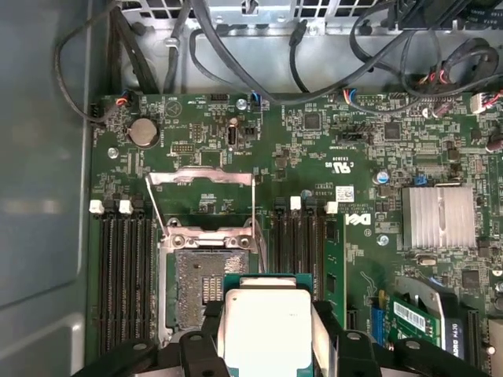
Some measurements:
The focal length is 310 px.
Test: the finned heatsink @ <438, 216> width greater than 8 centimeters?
no
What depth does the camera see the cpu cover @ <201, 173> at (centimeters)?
22.6 centimeters.
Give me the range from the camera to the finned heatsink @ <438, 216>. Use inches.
About 8.3 inches.
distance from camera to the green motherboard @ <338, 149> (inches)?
8.9 inches, roughly.
